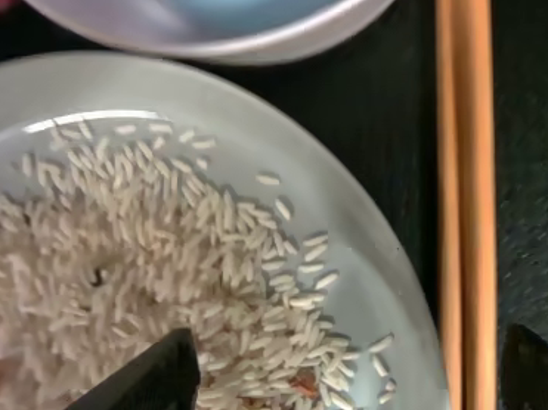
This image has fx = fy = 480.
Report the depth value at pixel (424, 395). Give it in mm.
123 millimeters
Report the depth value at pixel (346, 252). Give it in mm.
132 millimeters
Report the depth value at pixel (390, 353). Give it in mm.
128 millimeters
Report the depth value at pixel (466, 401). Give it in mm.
124 millimeters
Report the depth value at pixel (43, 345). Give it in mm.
137 millimeters
